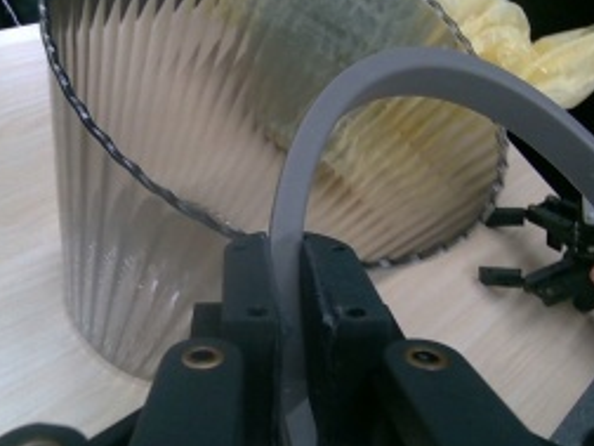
Query: Depth of point column 368, row 76 from the viewer?
Options: 37.9 centimeters | 24.2 centimeters | 15.5 centimeters
Result: 15.5 centimeters
Query: Find the distance between point column 159, row 90 and the camera.
Options: 47.5 centimeters | 28.9 centimeters
Result: 28.9 centimeters
Query: what is distance of point column 69, row 50 to the camera
Options: 41.7 centimeters | 21.1 centimeters
Result: 21.1 centimeters
Query: Estimate the distance between the camera and point column 555, row 145.
Options: 12.5 centimeters | 20.2 centimeters
Result: 20.2 centimeters
